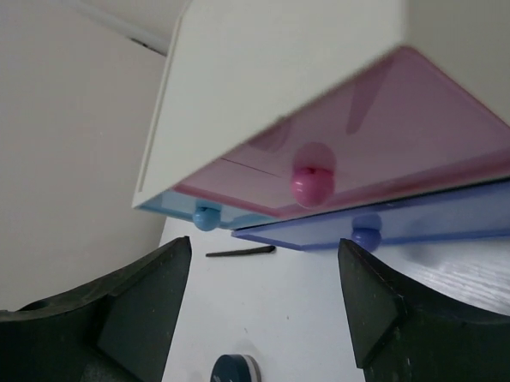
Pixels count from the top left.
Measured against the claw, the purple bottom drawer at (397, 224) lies right.
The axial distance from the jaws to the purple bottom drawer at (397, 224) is 0.032 m.
